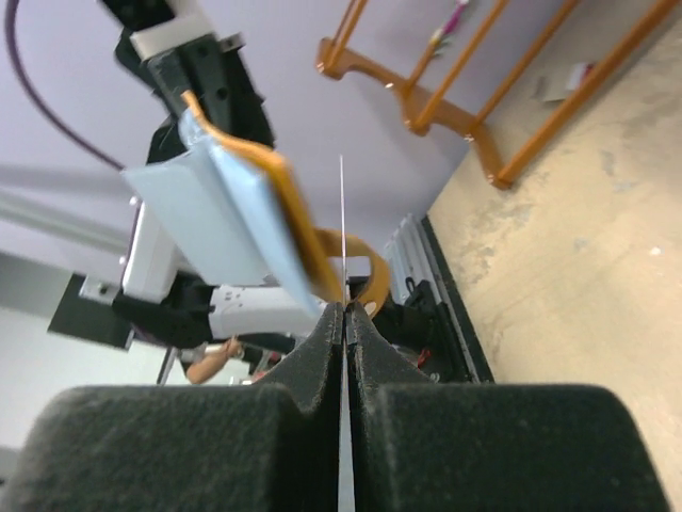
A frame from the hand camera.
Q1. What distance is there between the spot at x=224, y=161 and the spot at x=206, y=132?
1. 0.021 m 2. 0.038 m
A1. 2.

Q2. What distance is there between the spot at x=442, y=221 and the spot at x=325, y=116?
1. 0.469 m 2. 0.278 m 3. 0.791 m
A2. 2.

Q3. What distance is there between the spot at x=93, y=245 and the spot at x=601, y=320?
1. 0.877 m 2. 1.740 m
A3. 1.

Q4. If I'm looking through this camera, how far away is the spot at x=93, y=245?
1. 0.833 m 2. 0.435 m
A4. 1.

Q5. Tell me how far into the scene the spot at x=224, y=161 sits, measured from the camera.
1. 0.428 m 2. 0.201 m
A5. 2.

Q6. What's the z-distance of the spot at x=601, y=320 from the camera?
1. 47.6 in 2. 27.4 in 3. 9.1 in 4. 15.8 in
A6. 4.

